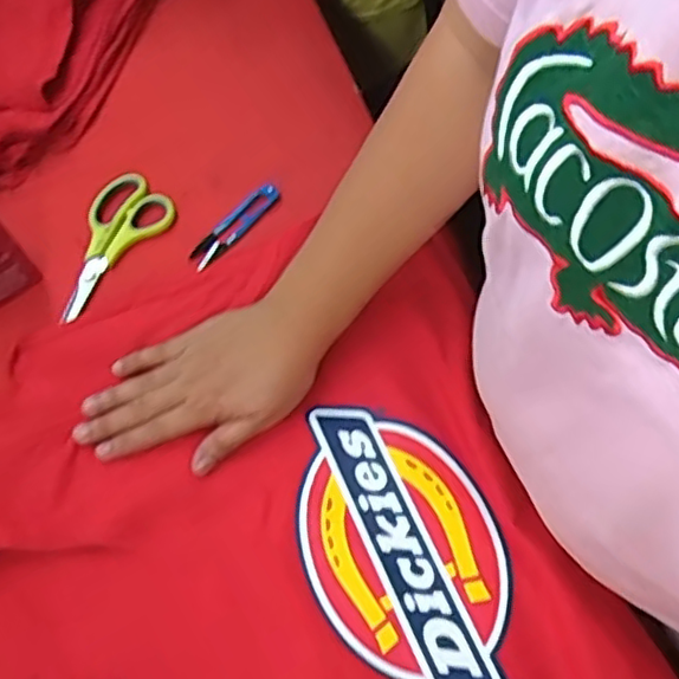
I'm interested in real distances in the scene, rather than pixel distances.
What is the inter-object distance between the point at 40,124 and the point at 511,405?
1.719ft

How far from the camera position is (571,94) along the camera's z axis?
0.25 meters

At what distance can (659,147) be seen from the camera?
22.1 centimetres

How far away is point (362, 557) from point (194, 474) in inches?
5.45

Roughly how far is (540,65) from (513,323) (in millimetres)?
133

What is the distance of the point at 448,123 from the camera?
45.9 centimetres

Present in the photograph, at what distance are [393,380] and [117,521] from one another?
0.743ft

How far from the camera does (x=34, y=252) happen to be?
648 mm

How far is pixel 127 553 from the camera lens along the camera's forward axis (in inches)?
20.01

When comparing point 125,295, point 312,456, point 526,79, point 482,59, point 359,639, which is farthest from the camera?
point 125,295

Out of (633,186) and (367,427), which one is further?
(367,427)

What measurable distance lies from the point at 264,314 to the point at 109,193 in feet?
0.77

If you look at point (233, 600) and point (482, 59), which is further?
point (233, 600)

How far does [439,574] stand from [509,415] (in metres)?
0.13

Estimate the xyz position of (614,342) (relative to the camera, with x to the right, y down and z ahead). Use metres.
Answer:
(0.105, 0.001, 0.273)

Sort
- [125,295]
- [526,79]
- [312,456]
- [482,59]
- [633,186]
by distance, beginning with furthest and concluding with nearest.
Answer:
1. [125,295]
2. [312,456]
3. [482,59]
4. [526,79]
5. [633,186]

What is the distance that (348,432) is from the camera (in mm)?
541

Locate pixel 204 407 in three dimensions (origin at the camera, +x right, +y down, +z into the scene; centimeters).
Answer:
(-10.1, 5.1, 53.2)

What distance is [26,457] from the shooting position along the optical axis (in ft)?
1.75

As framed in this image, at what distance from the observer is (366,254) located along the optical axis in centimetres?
49.7

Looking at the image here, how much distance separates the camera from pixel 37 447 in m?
0.54

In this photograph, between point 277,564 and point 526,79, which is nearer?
point 526,79

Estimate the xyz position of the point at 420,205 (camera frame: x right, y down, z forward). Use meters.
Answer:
(0.055, -0.091, 0.487)
